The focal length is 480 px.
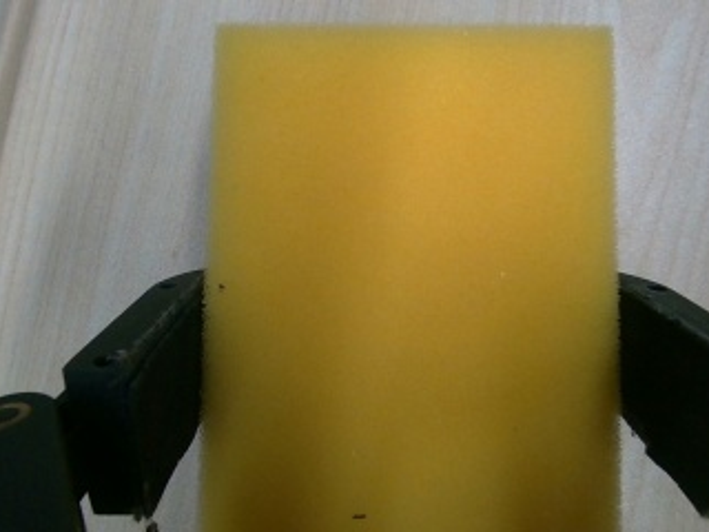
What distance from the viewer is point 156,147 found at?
0.117 meters

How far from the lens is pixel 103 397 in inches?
2.48

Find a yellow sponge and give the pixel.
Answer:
(408,275)

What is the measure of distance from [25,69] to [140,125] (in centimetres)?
3.2

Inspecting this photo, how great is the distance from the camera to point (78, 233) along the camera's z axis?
116mm

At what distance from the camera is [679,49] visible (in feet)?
0.380

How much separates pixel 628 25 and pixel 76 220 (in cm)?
14.3

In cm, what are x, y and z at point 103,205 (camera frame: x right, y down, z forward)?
(-6.1, -1.5, 11.7)

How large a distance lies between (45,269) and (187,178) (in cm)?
4.0

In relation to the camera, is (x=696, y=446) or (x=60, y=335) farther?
(x=60, y=335)

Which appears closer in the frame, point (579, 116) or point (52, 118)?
point (579, 116)

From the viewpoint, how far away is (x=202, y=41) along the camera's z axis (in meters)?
0.119

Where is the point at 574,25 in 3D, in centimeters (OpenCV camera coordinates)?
(5.4, -5.9, 11.6)

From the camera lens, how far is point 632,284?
0.279 ft

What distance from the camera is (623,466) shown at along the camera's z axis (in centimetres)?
11.0

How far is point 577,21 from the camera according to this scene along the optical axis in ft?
0.382

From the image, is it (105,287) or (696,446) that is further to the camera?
(105,287)

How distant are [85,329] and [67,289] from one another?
0.011 metres
